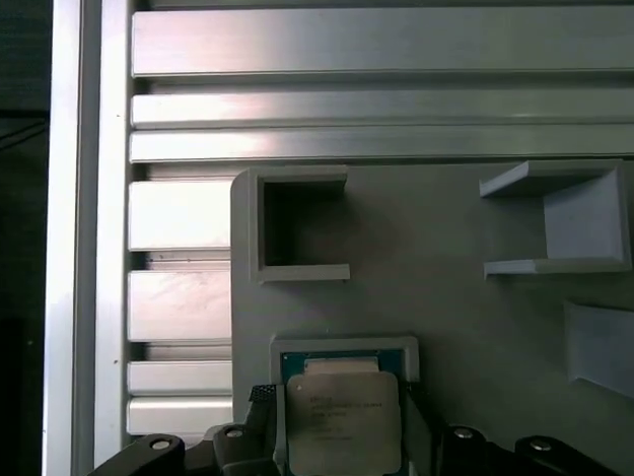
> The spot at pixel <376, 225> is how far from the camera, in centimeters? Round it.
The depth is 17 cm.
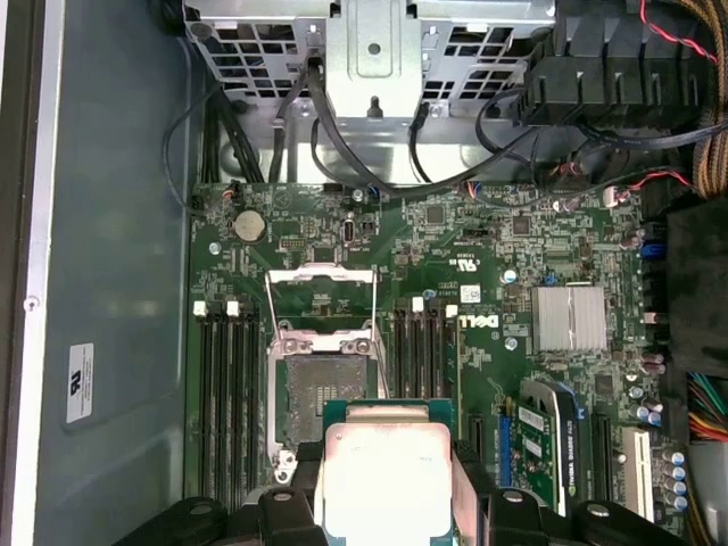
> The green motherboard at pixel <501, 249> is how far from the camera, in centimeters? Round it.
The depth is 30 cm.
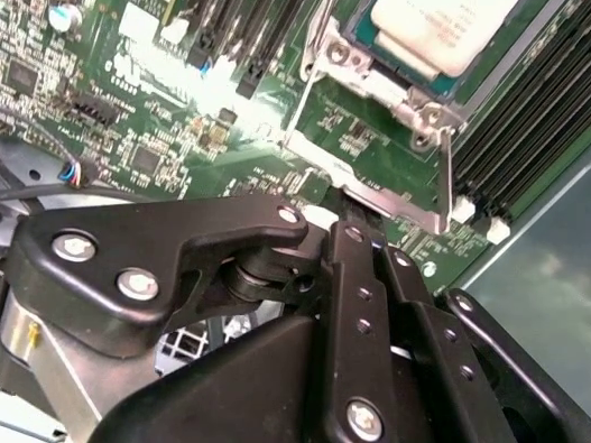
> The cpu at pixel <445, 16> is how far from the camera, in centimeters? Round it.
The depth is 16 cm.
